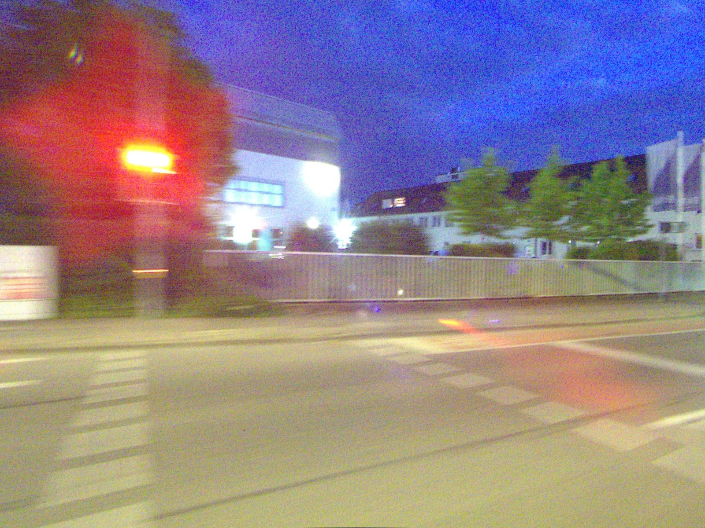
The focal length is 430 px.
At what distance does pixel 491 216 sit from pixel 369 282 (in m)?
5.96

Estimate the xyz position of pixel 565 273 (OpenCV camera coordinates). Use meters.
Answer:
(7.28, 0.32, 14.75)

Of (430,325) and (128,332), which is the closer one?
(128,332)

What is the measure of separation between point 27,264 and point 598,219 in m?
21.1

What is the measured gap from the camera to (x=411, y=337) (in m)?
8.83

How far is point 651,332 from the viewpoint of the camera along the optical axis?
32.6 feet

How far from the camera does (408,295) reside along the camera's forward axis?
474 inches

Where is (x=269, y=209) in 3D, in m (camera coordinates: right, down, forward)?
(-6.56, -4.10, 34.29)

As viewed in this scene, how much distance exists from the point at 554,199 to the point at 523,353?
1029cm

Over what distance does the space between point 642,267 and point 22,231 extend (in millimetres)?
19532

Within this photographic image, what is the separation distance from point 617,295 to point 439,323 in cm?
965

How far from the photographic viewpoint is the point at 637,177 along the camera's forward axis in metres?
41.8

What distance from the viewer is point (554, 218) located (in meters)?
17.2

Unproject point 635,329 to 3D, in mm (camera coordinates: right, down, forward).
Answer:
(6837, 1519, 10362)

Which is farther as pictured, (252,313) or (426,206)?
(426,206)

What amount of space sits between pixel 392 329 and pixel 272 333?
2478mm

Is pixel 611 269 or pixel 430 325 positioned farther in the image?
pixel 611 269

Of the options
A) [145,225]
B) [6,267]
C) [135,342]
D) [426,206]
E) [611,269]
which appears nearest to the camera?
[135,342]

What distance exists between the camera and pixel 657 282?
56.2 ft

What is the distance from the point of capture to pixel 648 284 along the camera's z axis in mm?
16883

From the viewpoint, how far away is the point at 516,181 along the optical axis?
5258cm

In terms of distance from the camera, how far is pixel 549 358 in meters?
6.97

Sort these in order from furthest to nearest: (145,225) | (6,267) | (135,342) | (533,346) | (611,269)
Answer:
(611,269)
(145,225)
(6,267)
(533,346)
(135,342)
